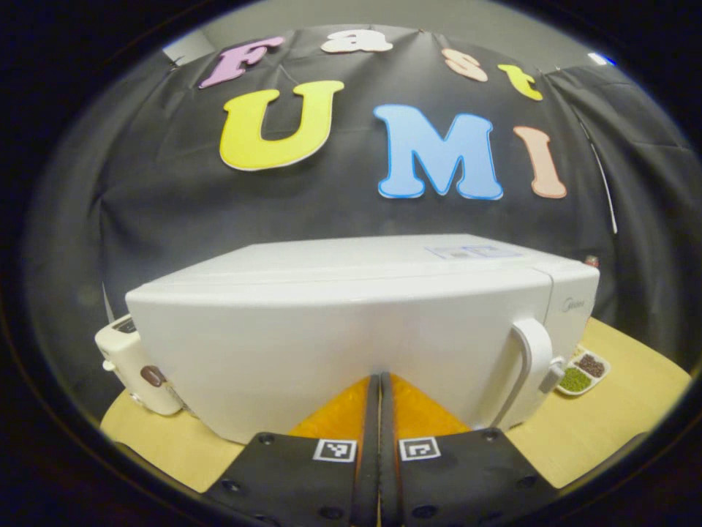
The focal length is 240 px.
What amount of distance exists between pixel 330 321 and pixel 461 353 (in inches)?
3.58

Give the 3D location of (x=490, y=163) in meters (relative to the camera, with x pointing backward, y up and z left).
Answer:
(-0.534, 0.335, -0.395)

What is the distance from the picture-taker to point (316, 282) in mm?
148

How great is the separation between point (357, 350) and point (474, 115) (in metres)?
0.797

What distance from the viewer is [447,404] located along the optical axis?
0.145 m

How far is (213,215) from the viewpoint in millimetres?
523

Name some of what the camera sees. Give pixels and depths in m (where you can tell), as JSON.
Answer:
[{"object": "cream toaster", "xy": [131, 366]}, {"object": "white microwave", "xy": [358, 322], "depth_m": 0.127}]

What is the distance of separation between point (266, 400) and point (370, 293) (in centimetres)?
12.7

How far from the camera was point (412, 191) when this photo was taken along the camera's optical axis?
548 millimetres

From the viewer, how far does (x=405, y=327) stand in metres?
0.128

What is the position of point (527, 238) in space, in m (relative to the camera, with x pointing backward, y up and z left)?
(-0.560, 0.091, -0.533)

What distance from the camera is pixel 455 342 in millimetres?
131

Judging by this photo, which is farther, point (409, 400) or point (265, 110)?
point (265, 110)

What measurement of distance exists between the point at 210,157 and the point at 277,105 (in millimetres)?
242

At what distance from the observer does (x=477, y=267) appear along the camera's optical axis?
15.9 cm

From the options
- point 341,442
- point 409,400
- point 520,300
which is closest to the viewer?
point 341,442

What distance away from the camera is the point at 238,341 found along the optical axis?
0.130 m

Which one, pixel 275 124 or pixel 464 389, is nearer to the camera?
pixel 464 389
